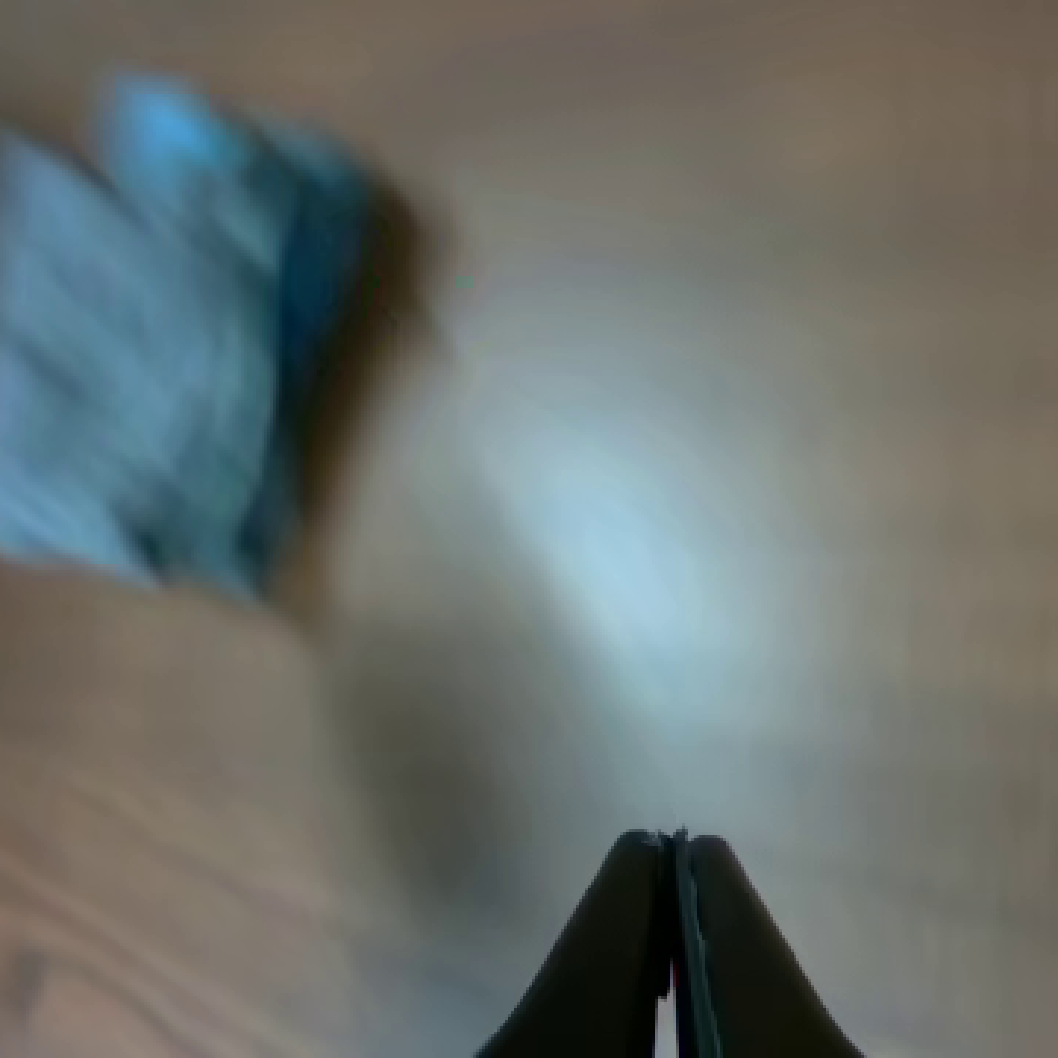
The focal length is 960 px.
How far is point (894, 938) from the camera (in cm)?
31.4
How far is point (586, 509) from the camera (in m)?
0.404
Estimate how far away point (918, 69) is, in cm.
35.9
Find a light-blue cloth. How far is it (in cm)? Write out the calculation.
Position in the image: (160, 268)
Opposite edges: (93, 564), (193, 95)
Apparent size = sqrt((193 - 93)^2 + (564 - 95)^2) = 480 px
Actual size ≈ 23.1 cm
Distance = focal length * actual size / apparent size = 960 * 23.1 / 480 = 46.2 cm
